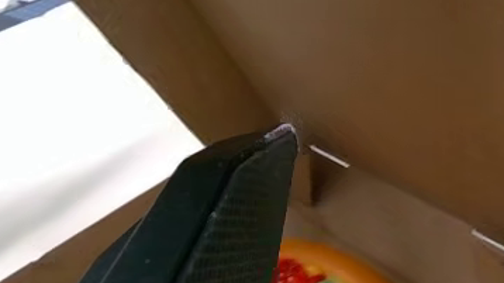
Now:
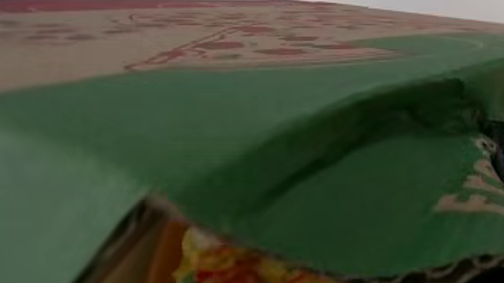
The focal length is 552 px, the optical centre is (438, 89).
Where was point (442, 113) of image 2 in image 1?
moved
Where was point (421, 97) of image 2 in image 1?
moved
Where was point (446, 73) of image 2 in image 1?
moved
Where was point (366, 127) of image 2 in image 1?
moved
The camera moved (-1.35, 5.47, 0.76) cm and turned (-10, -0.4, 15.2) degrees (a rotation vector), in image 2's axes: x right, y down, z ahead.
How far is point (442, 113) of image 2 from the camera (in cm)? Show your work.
Match in image 1: it moved, so can't triangulate
Depth by eye ≈ 7.8 cm
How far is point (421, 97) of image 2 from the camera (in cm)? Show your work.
Match in image 1: it moved, so can't triangulate
Depth by eye ≈ 7.4 cm
